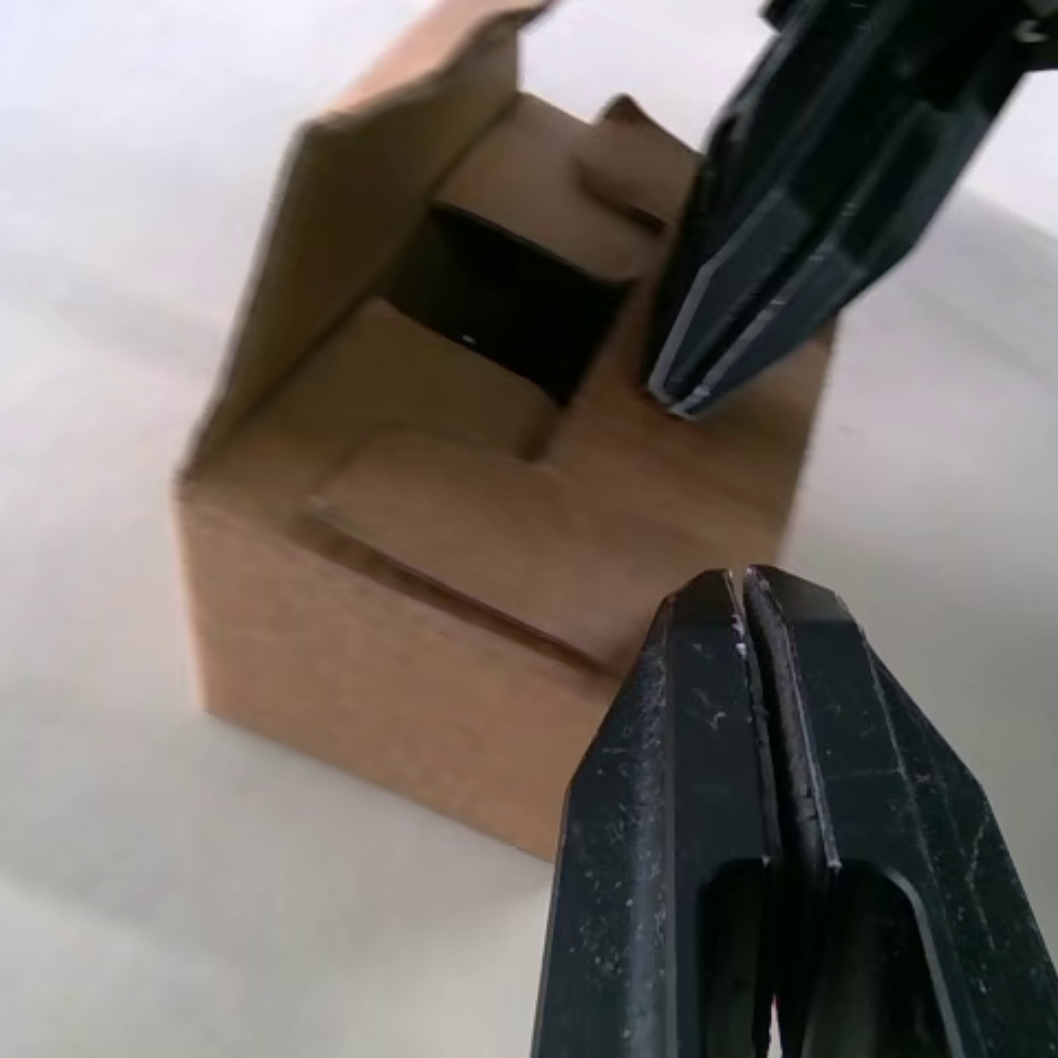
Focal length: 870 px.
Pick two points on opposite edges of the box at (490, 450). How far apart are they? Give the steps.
Actual size ≈ 12.6 cm
Endpoints: (351, 771), (638, 110)
Size in pixels = √((638 − 351)² + (771 − 110)²) = 721 px
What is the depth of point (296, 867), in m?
0.13
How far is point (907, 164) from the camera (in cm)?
11.9
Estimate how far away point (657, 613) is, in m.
0.10
